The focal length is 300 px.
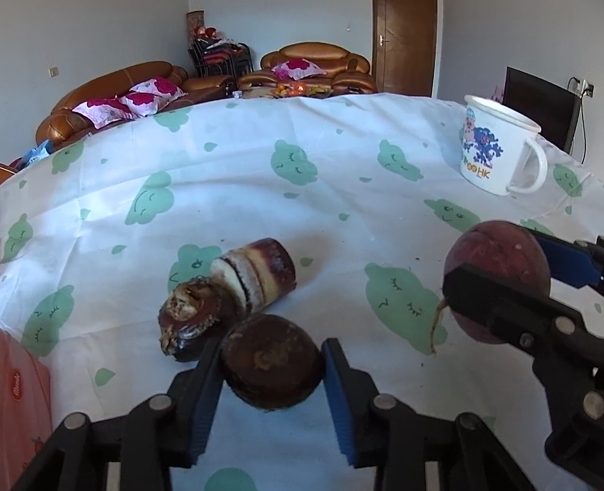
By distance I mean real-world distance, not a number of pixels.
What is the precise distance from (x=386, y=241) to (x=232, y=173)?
161mm

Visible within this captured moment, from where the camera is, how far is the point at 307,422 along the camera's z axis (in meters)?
0.113

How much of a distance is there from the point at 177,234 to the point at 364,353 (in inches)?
6.36

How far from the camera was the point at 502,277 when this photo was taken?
8.0cm

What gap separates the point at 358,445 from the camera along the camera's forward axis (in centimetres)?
6.3

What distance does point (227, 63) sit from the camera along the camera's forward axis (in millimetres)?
3142

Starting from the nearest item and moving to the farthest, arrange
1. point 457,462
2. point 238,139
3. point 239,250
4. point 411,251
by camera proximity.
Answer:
point 457,462, point 239,250, point 411,251, point 238,139

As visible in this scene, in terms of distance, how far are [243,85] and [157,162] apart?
3.232m

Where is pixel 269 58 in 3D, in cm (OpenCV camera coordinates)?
(-34.9, -242.1, 322.2)

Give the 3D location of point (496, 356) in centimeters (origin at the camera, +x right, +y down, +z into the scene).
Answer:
(11.6, 6.1, 13.6)

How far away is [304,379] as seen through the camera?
3.75 inches

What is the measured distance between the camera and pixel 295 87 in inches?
72.82

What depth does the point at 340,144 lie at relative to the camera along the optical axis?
1.027ft

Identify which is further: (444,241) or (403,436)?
(444,241)

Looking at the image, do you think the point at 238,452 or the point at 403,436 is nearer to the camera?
the point at 403,436

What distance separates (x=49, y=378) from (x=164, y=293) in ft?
0.318

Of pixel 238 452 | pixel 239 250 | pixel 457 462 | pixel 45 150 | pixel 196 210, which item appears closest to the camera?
pixel 457 462

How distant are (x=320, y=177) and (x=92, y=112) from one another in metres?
2.311

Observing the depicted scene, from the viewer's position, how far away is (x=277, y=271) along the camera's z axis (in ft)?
0.491

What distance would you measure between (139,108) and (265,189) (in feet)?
7.860

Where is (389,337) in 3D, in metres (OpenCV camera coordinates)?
(0.048, 0.049, 0.150)

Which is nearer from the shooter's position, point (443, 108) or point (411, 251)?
point (411, 251)

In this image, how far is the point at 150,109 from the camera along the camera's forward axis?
6.653 feet
